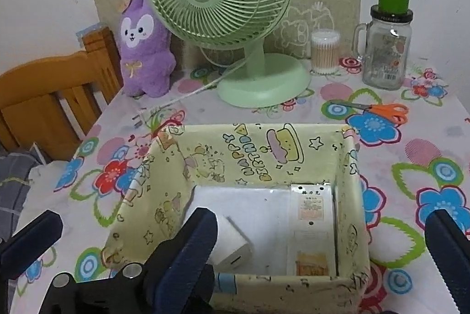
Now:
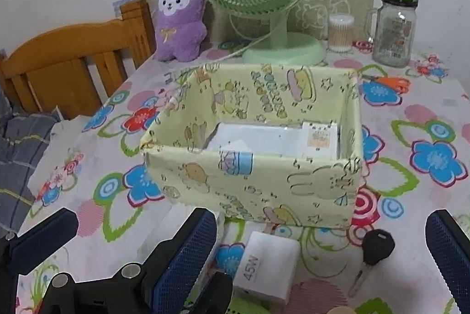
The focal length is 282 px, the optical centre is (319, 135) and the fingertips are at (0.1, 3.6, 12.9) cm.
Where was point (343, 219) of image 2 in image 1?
[347, 312]
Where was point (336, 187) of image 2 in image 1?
[339, 298]
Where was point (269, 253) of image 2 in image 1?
out of view
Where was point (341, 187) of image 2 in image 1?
[344, 297]
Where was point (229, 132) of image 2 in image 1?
[208, 198]
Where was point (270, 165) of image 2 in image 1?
[257, 289]
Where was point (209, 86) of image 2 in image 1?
[177, 151]
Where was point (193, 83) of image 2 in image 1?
[157, 155]
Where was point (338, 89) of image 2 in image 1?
[329, 148]
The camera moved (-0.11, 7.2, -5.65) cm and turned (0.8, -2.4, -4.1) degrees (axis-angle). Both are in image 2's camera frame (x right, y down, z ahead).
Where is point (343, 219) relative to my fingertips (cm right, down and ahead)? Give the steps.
Same point in image 1: (347, 312)
Lens distortion: too large to triangulate
Estimated depth: about 25.2 cm
Right of the camera: about 2.2 cm
Down from the camera: about 7.8 cm
From the fingertips = (right, down, depth) - fingertips = (2.2, 7.8, 25.2) - (0.1, 3.6, 12.9) = (2.1, 4.2, 12.3) cm
If I closed now, would that point be between the fingertips? no
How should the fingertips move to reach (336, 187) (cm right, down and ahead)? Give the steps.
Same point in image 1: (339, 298)
Lens distortion: too large to triangulate
Estimated depth: about 22.2 cm
Right of the camera = (x - centre x) * depth / focal length = (336 - 319) * 22.2 / 282 = 1.3 cm
Down from the camera = (y - centre y) * depth / focal length = (187 - 135) * 22.2 / 282 = 4.1 cm
From the fingertips = (right, down, depth) - fingertips = (1.3, 4.1, 22.2) - (0.1, 3.6, 12.9) = (1.2, 0.5, 9.3) cm
If I closed now, would that point be between the fingertips? no
